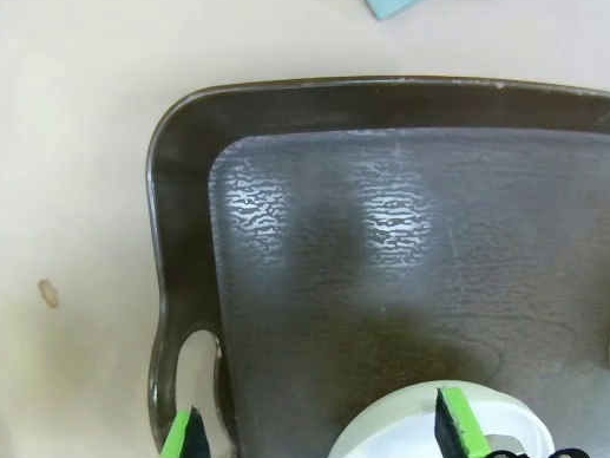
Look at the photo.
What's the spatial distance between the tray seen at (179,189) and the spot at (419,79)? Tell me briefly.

approx 102 millimetres

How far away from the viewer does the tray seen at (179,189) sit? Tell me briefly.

Roughly 167 millimetres from the viewpoint.

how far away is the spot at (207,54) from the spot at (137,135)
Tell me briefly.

Straight line: 47 millimetres.

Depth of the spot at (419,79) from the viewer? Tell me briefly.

Somewhere near 151 millimetres.

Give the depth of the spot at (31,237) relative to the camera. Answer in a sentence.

The depth is 185 millimetres.

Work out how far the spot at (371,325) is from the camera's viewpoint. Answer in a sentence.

The spot at (371,325) sits about 194 millimetres away.

